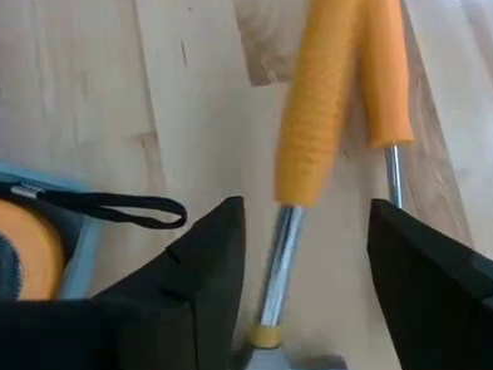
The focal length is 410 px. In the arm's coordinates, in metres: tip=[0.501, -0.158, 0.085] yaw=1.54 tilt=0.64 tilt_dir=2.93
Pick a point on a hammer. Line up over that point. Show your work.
Hammer: at (311, 116)
Spot straight below the gripper: (286, 235)
Offset right in the image ≈ 0.007 m
Offset up in the image ≈ 0.044 m
Image right, in the arm's axes = (cos(yaw), sin(yaw)) = (cos(1.54), sin(1.54)) = (0.031, 1.000)
Image up, in the arm's axes = (-sin(yaw), cos(yaw)) = (-1.000, 0.031)
Move = offset right × image right + offset up × image up = 0.007 × (0.031, 1.000) + 0.044 × (-1.000, 0.031) = (-0.044, 0.008) m
New position = tip + move = (0.501, -0.158) + (-0.044, 0.008) = (0.457, -0.150) m
Distance to move = √((-0.044)² + 0.008²) = 0.045 m
Already lined up (within 0.02 m)? 0.045 ≥ 0.02, so no
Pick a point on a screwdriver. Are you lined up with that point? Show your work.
Screwdriver: at (383, 65)
Spot straight below the gripper: (286, 235)
Offset right in the image ≈ 0.046 m
Offset up in the image ≈ 0.078 m
Image right, in the arm's axes = (cos(yaw), sin(yaw)) = (cos(1.54), sin(1.54)) = (0.031, 1.000)
Image up, in the arm's axes = (-sin(yaw), cos(yaw)) = (-1.000, 0.031)
Move = offset right × image right + offset up × image up = 0.046 × (0.031, 1.000) + 0.078 × (-1.000, 0.031) = (-0.077, 0.048) m
New position = tip + move = (0.501, -0.158) + (-0.077, 0.048) = (0.424, -0.110) m
Distance to move = √((-0.077)² + 0.048²) = 0.091 m
Lined up (within 0.02 m)? 0.091 ≥ 0.02, so no
